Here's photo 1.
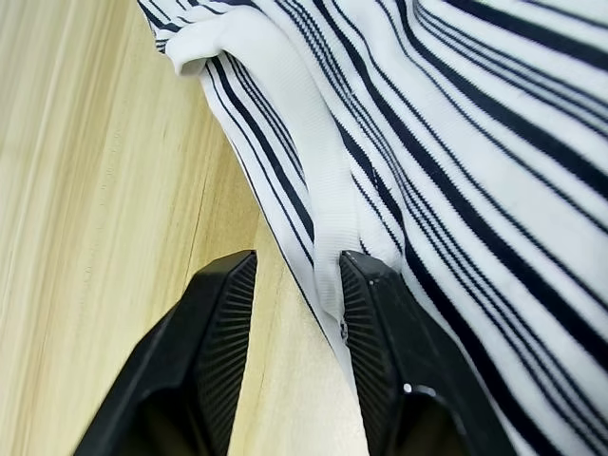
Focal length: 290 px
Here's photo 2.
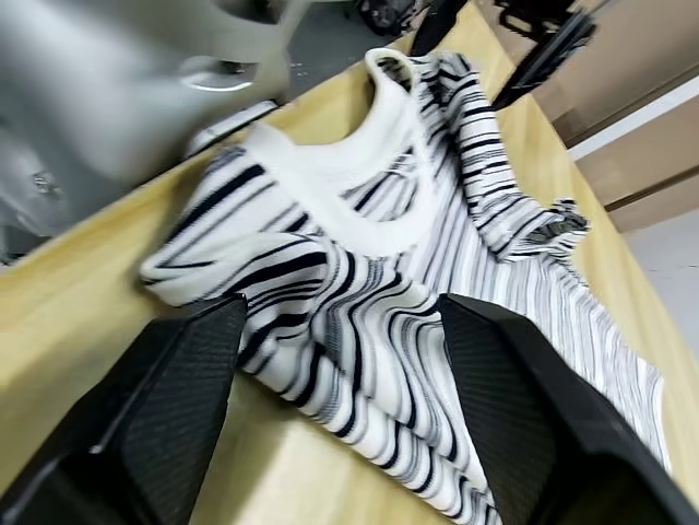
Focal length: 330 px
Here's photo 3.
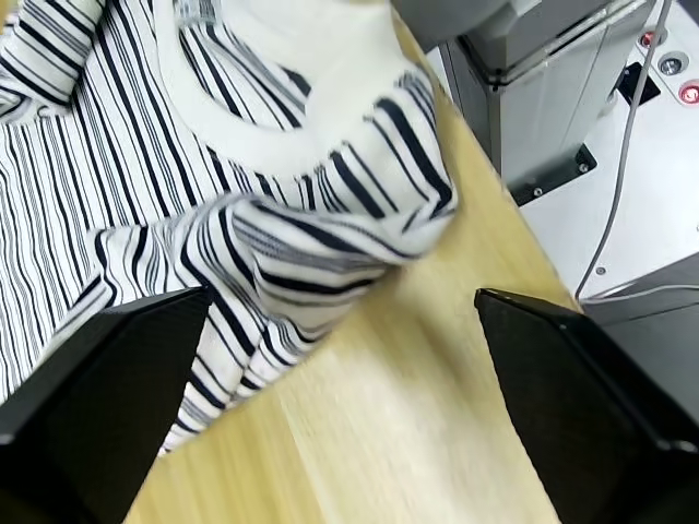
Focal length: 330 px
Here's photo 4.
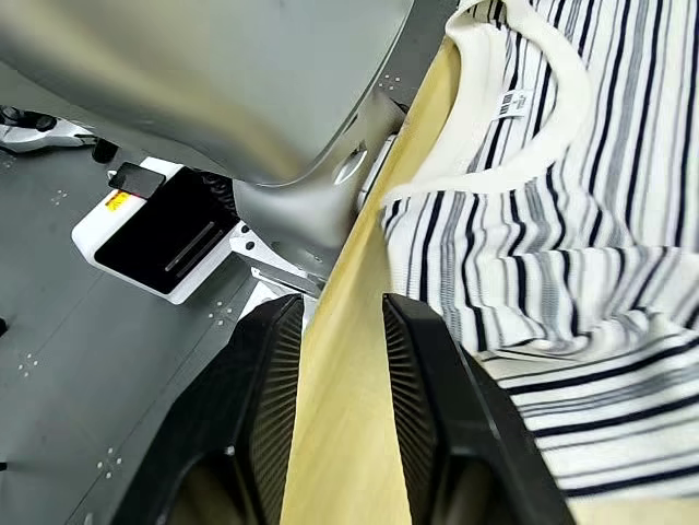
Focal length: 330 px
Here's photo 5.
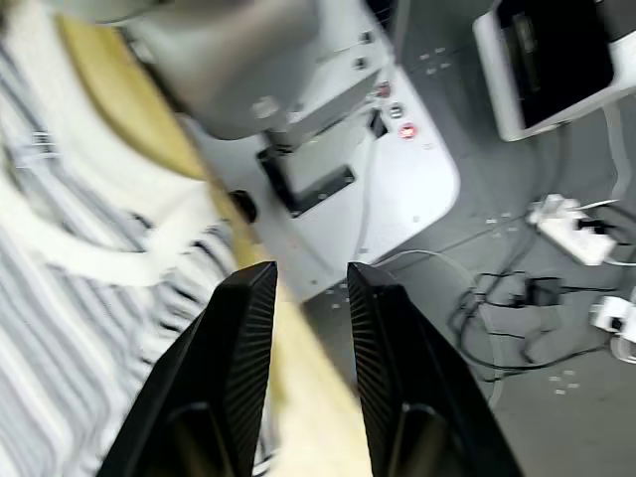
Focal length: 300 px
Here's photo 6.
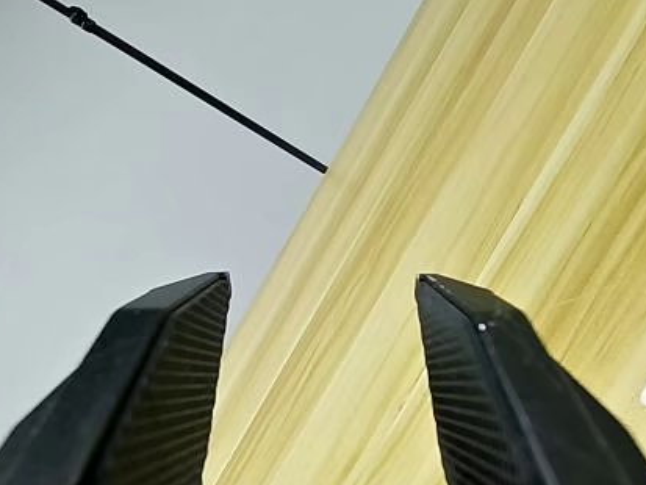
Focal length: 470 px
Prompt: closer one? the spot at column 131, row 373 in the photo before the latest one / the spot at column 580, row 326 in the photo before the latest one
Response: spot at column 131, row 373 in the photo before the latest one

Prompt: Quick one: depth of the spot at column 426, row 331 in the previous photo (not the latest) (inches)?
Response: 2.5

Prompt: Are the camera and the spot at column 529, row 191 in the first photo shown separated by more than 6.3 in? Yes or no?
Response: No.

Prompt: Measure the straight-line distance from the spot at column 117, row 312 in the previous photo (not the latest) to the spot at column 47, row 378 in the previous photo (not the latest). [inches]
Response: 1.8

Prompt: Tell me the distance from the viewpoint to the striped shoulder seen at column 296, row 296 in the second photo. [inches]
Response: 4.2

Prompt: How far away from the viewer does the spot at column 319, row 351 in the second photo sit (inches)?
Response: 4.3

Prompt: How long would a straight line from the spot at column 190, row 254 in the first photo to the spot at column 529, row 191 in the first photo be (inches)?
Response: 5.8

